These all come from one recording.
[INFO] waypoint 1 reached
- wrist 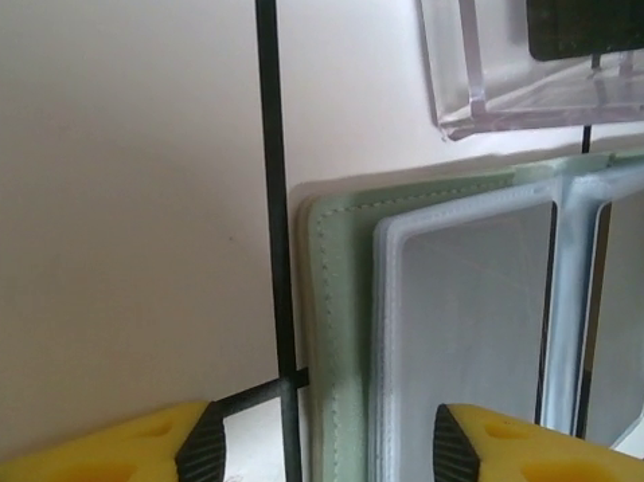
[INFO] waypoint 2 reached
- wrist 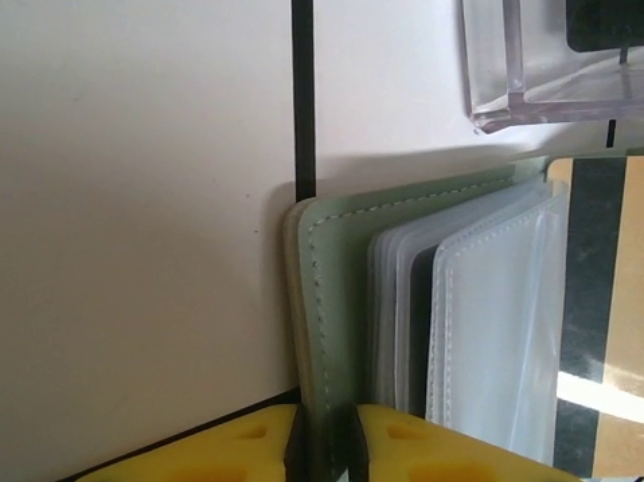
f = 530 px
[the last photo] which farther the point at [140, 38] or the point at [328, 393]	The point at [328, 393].
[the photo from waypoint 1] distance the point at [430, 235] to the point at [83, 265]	6.3 cm.
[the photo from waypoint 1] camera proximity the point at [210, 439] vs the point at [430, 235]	The point at [210, 439].
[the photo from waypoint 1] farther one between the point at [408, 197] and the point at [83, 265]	The point at [408, 197].
